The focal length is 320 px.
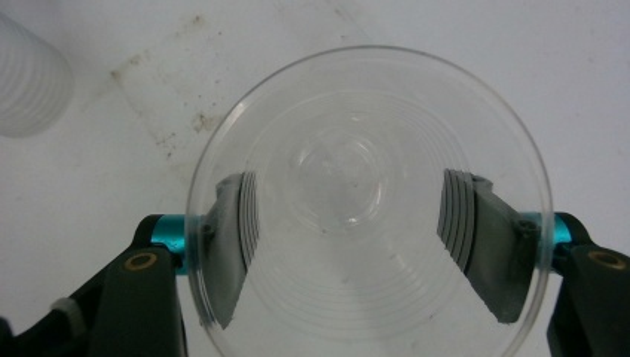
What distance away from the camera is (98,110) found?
8.60 inches

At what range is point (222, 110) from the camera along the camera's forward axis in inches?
8.49

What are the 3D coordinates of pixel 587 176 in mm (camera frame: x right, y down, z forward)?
(172, -1, 202)

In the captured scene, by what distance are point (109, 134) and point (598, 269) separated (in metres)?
0.25

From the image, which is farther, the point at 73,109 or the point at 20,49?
the point at 73,109

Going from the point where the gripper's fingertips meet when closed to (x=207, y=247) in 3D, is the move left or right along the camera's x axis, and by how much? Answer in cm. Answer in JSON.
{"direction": "left", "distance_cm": 3.5}

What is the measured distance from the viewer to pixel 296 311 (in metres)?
0.15

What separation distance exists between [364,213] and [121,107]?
183 millimetres

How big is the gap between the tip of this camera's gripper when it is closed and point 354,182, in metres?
0.03

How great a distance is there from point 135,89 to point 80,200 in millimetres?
81

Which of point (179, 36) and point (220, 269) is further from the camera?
point (179, 36)

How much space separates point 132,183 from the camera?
0.21 m

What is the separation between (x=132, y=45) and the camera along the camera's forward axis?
22.5 centimetres

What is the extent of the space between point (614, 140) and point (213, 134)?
25.8 cm

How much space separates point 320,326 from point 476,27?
0.21m

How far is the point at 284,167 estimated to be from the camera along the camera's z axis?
0.14m

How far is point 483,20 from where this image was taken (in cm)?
22.0

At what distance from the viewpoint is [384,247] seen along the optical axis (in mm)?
143

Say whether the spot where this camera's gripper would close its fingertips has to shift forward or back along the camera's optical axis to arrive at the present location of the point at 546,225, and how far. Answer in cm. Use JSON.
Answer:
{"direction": "back", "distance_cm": 3.9}

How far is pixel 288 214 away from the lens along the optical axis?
138mm

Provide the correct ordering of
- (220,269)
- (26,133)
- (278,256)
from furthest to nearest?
(26,133) → (278,256) → (220,269)

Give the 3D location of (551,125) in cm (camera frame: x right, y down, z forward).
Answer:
(15.3, -3.4, 20.7)

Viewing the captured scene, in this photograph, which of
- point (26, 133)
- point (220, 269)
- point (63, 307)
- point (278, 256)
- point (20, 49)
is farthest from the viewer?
point (26, 133)

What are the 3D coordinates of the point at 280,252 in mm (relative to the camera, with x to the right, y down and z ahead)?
(-15, 32, 140)

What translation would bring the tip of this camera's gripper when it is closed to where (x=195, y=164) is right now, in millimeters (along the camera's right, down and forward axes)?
(-87, -15, 99)

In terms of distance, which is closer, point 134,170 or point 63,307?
point 63,307

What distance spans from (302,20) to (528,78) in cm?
15.7
